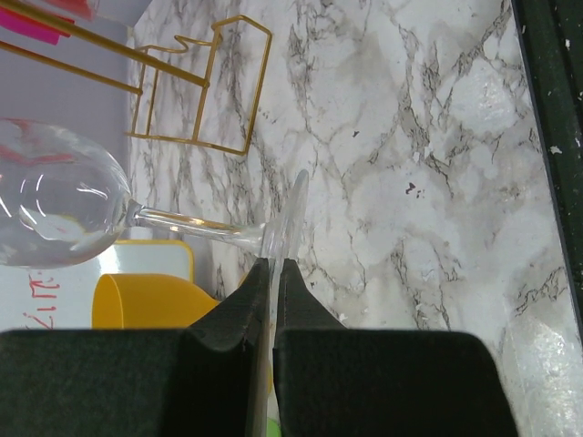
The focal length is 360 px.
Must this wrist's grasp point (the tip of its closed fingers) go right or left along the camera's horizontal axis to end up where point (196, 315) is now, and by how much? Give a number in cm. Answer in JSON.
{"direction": "left", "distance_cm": 8.5}

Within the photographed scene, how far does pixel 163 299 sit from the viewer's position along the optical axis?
313 millimetres

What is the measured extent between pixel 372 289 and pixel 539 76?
19.8cm

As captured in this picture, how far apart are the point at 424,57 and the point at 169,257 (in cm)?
37.6

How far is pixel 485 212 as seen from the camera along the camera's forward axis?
0.250 meters

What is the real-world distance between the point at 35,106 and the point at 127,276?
57.2 cm

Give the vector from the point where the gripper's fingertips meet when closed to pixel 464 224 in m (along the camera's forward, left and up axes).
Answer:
(0.111, -0.131, 0.018)

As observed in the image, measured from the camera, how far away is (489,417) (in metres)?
0.029

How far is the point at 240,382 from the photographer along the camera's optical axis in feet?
0.171

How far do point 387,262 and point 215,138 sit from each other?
32.3 centimetres

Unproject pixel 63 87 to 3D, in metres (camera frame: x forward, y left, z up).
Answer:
(0.718, 0.471, 0.275)

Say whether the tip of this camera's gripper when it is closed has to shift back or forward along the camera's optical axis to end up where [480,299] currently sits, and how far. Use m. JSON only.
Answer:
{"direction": "forward", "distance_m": 0.100}

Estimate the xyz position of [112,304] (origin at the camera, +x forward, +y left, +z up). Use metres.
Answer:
(0.346, 0.177, -0.080)

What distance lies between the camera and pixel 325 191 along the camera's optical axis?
0.357 meters

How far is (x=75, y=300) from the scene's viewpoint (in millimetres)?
462

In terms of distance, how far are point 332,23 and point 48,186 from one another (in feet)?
1.034

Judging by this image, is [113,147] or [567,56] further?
[113,147]

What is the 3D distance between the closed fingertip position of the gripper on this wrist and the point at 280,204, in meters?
0.258

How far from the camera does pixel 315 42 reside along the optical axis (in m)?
0.380

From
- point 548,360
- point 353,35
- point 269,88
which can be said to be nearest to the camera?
point 548,360

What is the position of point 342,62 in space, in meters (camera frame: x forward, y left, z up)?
(0.351, -0.048, 0.159)

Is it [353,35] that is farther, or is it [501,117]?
[353,35]

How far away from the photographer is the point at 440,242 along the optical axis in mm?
272

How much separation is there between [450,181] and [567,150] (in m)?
0.073

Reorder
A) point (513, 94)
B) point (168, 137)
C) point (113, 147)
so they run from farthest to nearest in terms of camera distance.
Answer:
point (113, 147) → point (168, 137) → point (513, 94)

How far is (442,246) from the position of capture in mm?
271

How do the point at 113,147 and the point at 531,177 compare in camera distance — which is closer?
the point at 531,177
